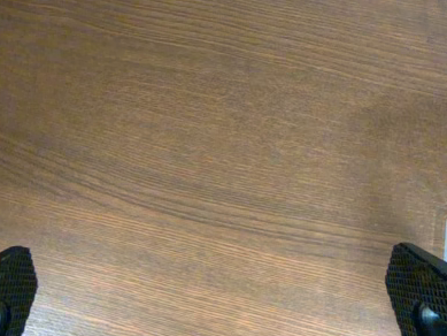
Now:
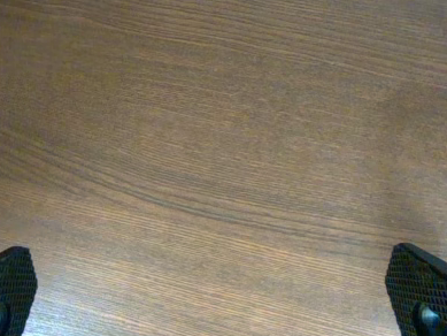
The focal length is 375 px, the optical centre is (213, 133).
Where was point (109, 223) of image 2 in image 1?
[95, 226]
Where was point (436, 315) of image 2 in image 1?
on the gripper
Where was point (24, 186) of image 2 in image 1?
[8, 188]
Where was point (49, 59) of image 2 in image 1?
[36, 59]
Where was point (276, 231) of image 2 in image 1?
[262, 235]
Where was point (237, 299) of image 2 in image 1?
[222, 302]
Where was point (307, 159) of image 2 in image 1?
[293, 163]
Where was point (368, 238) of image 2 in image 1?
[352, 242]
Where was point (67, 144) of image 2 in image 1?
[52, 146]
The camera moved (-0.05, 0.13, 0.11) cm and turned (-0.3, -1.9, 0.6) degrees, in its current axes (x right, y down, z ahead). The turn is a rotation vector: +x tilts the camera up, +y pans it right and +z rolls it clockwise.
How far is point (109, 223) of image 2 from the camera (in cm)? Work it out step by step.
Match in image 1: (95, 226)
Lens distortion: small
Without the rotation = (95, 226) rotated by (0.3, 1.9, -0.6) degrees = (110, 224)
Parallax in x = 110 - 109 = 1 px, too small to triangulate
Depth by eye ≈ 35.5 cm
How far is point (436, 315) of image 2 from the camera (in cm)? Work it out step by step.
Match in image 1: it moves with the camera, so can't triangulate
Depth by eye ≈ 7.8 cm
